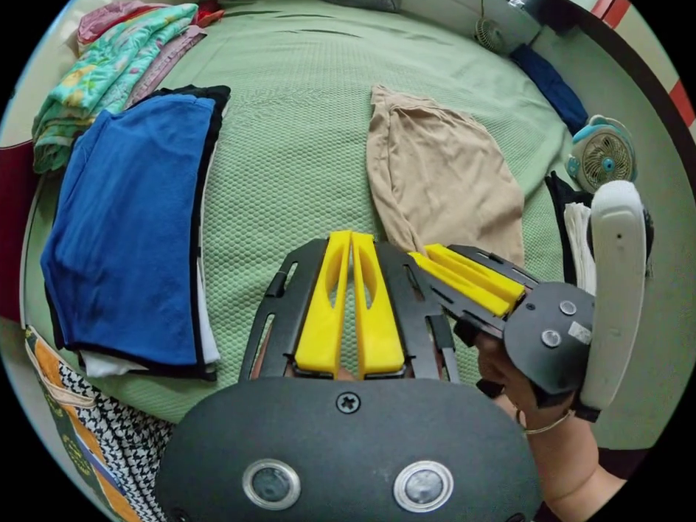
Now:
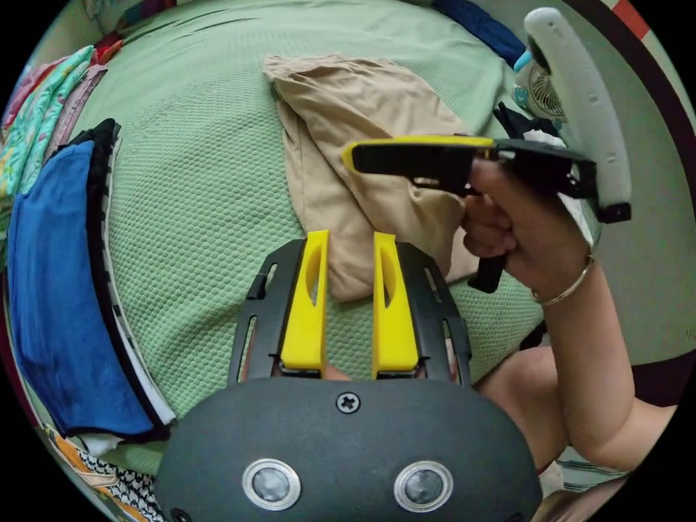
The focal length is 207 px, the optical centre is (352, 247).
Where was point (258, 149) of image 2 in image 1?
[361, 164]
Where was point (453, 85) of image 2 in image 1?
[517, 147]
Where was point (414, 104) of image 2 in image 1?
[483, 160]
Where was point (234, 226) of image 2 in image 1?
[331, 218]
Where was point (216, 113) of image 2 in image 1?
[328, 121]
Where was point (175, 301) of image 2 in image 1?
[264, 259]
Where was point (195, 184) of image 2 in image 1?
[305, 174]
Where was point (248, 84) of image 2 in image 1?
[355, 103]
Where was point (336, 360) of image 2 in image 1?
hidden
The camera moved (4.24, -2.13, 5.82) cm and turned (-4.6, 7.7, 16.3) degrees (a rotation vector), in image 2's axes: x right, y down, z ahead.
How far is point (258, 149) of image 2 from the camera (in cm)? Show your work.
In image 1: (361, 164)
Lens distortion: too large to triangulate
Estimated depth: about 18.9 cm
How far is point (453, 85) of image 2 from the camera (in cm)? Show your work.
In image 1: (517, 147)
Lens distortion: too large to triangulate
Estimated depth: about 32.5 cm
